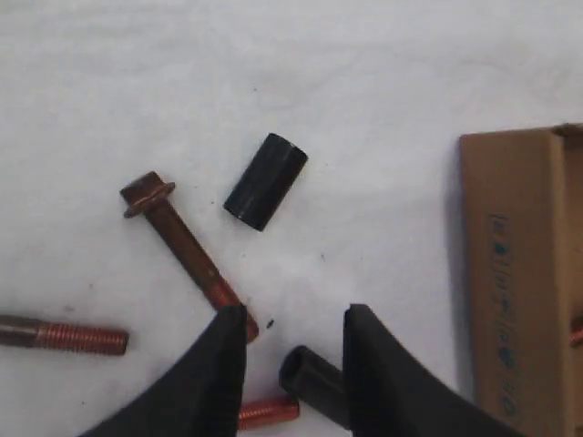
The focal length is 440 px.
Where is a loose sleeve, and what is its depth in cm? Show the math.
Position in the image: (313, 378)
Edge pixels: (310, 405), (333, 366)
Size in pixels = √((333 − 310)² + (405 − 366)²) = 45 px
Actual size ≈ 1.7 cm
Distance from the camera = focal length × actual size ÷ size in pixels = 440 × 1.7 ÷ 45 = 16.6 cm
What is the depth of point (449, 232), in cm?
18.9
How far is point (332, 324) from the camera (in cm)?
18.0
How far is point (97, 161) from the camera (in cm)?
15.4
